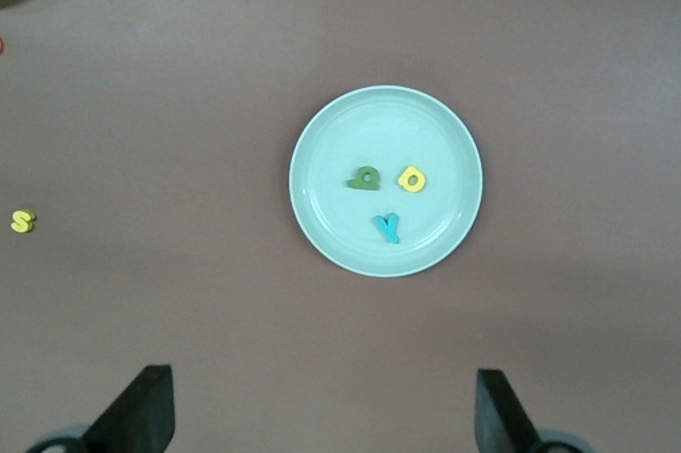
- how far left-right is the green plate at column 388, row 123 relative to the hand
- 4.1 cm right
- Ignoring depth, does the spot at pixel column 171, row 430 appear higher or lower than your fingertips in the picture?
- lower
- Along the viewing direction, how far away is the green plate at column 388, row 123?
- ~53.9 cm
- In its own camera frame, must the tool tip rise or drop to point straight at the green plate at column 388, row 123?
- up
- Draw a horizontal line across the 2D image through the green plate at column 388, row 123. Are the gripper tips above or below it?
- below
